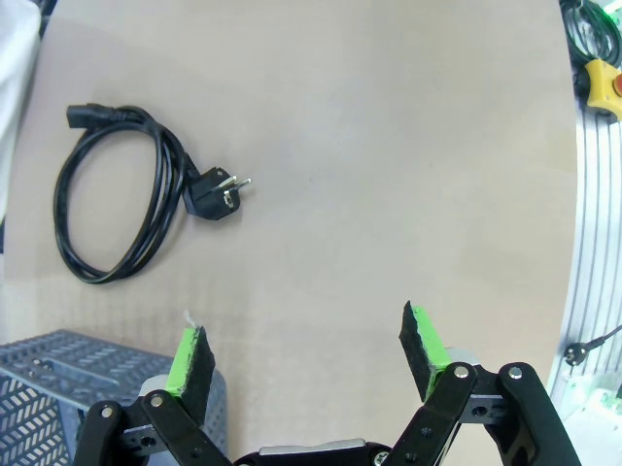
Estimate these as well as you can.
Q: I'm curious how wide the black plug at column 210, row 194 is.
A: 43 mm
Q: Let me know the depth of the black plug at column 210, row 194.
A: 253 mm
